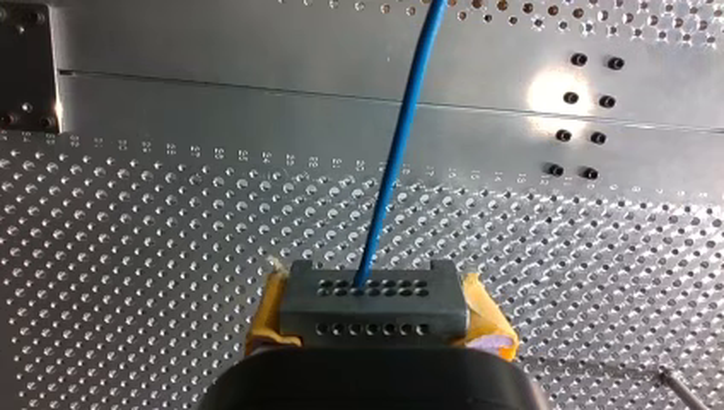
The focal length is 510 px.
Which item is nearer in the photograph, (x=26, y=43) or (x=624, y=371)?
(x=26, y=43)

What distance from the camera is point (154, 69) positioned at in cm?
41.5

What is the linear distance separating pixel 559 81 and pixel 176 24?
1.013 ft

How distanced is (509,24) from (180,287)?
0.363m

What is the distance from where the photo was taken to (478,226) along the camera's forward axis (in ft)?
1.502

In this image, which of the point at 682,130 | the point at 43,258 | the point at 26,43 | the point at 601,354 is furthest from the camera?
the point at 601,354

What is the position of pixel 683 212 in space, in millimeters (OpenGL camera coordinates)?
(281, 6, -455)

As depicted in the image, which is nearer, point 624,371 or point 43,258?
point 43,258

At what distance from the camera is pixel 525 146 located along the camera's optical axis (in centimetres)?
43.6

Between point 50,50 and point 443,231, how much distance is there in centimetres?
35.3

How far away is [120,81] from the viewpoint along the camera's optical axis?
418mm

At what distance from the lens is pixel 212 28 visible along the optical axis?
40.6cm

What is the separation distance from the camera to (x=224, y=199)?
1.472 feet

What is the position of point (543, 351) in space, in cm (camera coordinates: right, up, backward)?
(17.3, -12.7, -49.7)

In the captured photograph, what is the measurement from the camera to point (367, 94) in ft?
1.386

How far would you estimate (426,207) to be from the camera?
0.452 metres

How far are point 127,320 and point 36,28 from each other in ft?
0.852

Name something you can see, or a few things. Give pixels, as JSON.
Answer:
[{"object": "grey holed block", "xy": [376, 315]}]
